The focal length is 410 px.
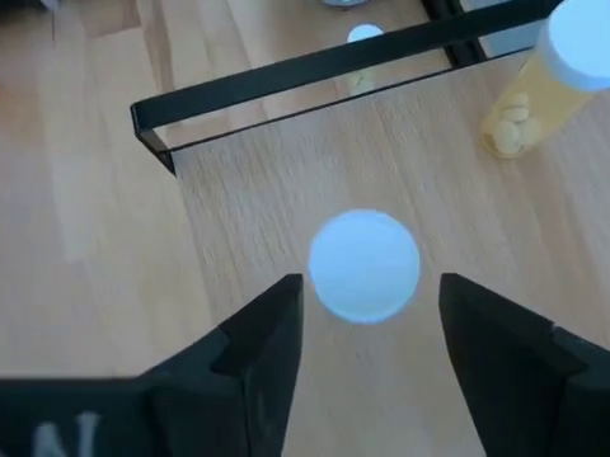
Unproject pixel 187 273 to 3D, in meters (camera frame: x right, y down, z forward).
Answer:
(-0.087, 0.033, 0.309)

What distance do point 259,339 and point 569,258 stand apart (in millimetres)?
135

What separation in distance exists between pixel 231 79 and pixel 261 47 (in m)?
0.232

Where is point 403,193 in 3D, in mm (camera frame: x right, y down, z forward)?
(39, -14, 159)

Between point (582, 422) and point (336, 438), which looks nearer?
point (582, 422)

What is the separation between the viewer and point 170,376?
5.7 centimetres

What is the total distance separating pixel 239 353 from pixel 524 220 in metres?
0.133

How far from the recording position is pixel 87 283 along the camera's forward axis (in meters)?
0.310

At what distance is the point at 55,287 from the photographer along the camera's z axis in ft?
1.018

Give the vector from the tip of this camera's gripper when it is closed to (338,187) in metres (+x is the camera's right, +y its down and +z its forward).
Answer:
(-0.004, -0.035, 0.053)

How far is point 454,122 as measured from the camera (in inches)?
6.52

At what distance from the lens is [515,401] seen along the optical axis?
0.068 m

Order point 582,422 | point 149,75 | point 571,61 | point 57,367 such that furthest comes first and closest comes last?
point 149,75
point 57,367
point 571,61
point 582,422

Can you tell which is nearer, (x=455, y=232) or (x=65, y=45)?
(x=455, y=232)

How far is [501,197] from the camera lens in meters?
0.157

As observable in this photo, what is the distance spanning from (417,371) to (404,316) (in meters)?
0.019

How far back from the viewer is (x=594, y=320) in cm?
14.2

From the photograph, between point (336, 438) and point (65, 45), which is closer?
point (336, 438)

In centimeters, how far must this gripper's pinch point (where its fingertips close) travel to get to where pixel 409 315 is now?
4.6

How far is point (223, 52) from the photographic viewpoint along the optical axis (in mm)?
353

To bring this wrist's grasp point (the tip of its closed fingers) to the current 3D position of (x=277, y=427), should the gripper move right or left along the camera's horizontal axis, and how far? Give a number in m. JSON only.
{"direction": "left", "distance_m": 0.023}

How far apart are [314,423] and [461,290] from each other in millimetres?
79

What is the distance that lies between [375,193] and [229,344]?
0.348 feet

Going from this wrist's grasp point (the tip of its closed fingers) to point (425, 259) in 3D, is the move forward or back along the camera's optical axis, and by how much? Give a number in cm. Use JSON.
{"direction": "forward", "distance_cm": 4.4}

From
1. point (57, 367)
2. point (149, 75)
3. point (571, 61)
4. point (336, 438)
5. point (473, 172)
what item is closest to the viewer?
point (571, 61)

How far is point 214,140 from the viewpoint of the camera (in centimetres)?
17.0

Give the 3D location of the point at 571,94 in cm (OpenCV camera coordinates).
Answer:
(8.1, -4.1, 11.7)
